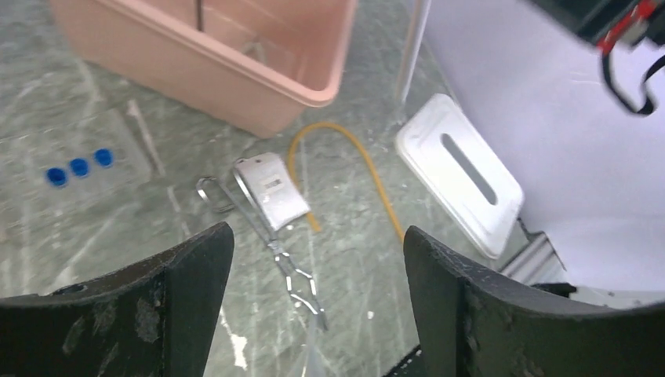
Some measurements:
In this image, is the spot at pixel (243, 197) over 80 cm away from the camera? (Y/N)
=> N
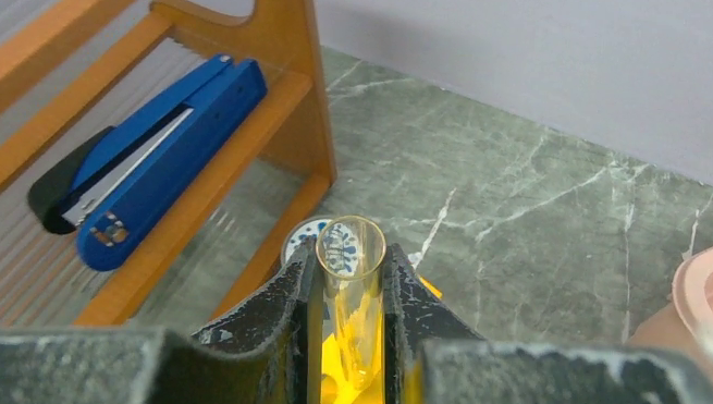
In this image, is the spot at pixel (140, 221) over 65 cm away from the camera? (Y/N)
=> N
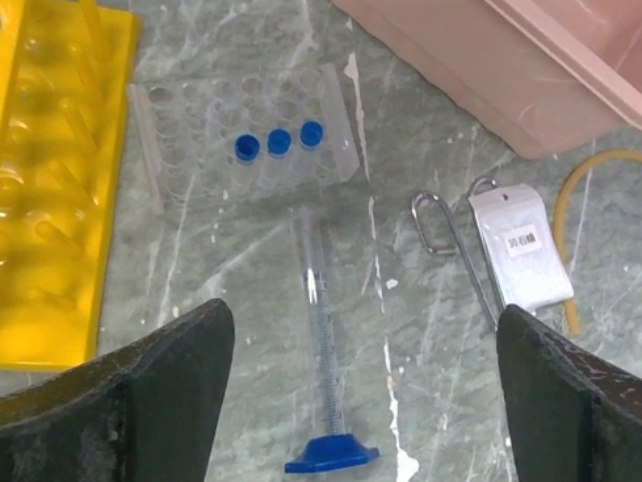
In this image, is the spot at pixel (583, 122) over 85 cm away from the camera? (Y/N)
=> N
